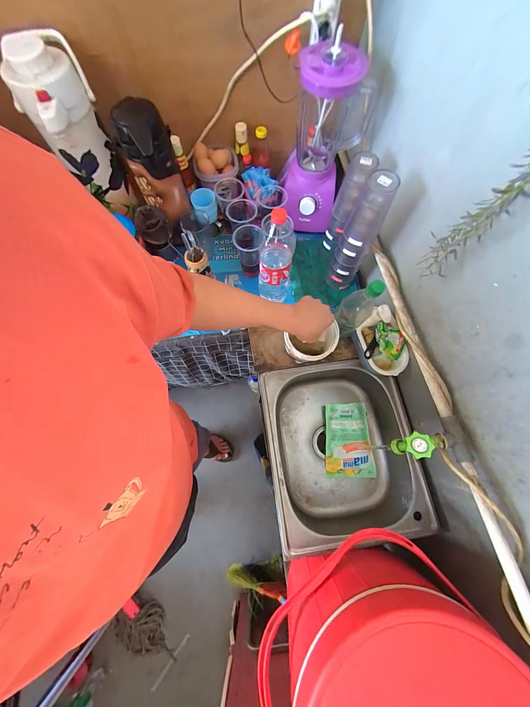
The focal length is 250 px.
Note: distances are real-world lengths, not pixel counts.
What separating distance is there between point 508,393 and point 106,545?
2.047 ft

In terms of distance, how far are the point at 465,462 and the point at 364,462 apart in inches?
13.62

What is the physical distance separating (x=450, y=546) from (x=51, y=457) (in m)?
0.956

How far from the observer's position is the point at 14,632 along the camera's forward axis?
17.5cm

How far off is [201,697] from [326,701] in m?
1.211

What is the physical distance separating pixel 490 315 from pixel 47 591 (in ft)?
2.214

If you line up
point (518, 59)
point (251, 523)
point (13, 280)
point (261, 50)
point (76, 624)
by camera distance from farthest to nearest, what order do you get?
point (251, 523)
point (261, 50)
point (518, 59)
point (76, 624)
point (13, 280)

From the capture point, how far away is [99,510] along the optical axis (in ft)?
0.662

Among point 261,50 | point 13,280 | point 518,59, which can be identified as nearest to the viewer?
point 13,280

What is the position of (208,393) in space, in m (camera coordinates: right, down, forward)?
(-0.334, 0.239, 1.476)

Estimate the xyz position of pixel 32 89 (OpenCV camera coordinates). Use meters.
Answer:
(-0.464, -0.528, 0.498)

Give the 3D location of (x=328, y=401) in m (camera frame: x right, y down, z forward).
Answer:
(0.218, 0.167, 0.862)

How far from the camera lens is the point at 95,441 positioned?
190mm

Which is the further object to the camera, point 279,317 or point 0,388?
point 279,317

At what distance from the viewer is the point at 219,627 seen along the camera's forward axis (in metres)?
1.123

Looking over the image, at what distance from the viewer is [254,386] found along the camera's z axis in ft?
4.083

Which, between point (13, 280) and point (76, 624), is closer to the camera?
point (13, 280)

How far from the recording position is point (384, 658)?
367mm

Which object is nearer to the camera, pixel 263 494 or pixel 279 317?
pixel 279 317

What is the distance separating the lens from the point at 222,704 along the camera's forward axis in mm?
726

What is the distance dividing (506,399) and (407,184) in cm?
49.4

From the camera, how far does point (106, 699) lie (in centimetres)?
103.5

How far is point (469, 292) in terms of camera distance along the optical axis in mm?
474
